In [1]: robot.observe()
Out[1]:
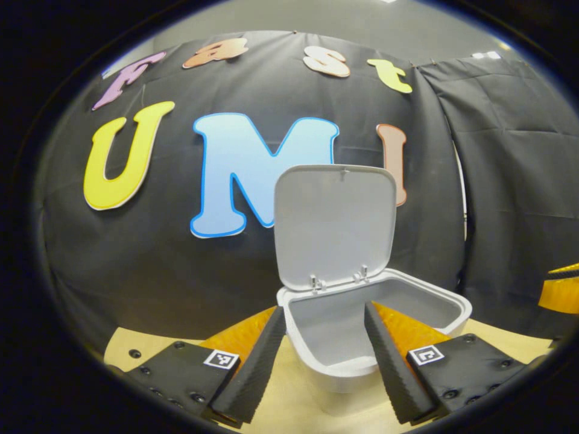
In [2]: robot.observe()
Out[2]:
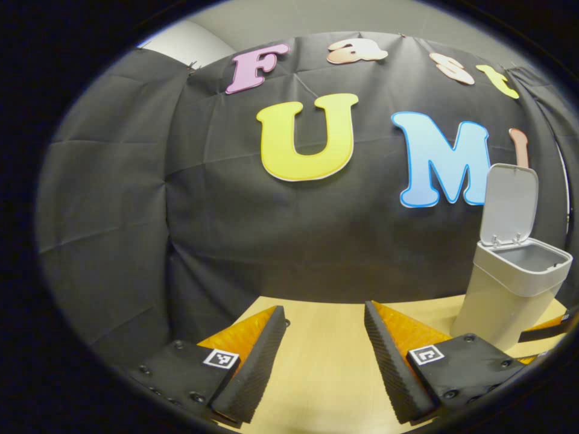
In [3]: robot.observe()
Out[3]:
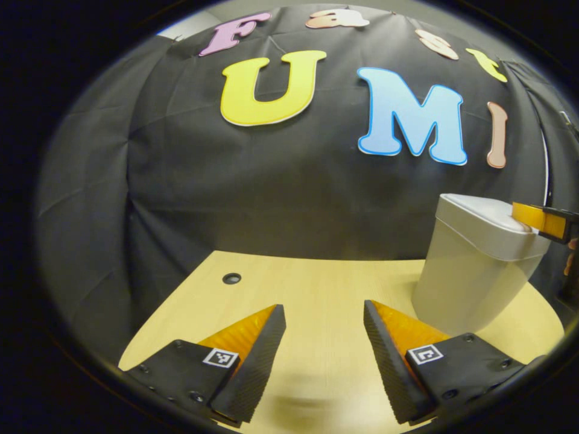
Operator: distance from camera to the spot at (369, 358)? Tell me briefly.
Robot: It's about 0.244 meters away.
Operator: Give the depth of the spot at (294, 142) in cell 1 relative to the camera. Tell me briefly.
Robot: It's roughly 0.481 meters from the lens.
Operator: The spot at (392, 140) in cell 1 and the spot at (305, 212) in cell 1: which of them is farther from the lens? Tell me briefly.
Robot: The spot at (392, 140) in cell 1 is the farther one.
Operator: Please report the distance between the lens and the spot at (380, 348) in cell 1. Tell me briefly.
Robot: Around 0.076 meters.
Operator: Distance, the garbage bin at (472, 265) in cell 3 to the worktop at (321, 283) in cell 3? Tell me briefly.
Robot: Approximately 0.382 meters.
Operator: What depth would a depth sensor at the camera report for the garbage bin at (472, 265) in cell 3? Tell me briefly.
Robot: That's 0.177 meters.
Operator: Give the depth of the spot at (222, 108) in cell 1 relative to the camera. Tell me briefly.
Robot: Approximately 0.441 meters.
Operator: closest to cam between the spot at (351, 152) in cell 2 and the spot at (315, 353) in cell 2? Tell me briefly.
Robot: It's the spot at (315, 353) in cell 2.
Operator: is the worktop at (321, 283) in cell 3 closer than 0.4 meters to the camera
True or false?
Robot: False
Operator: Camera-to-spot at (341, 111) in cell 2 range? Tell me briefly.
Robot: That's 0.533 meters.
